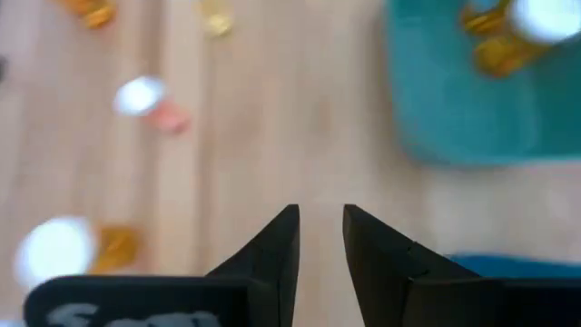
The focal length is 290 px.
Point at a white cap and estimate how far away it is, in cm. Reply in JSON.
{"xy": [142, 94], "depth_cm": 20.9}
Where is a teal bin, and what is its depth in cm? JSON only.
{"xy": [477, 119], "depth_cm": 25.1}
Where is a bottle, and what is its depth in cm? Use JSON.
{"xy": [543, 21], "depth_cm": 19.4}
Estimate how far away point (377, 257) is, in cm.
7.3
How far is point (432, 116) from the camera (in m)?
0.26
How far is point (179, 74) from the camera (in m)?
0.28
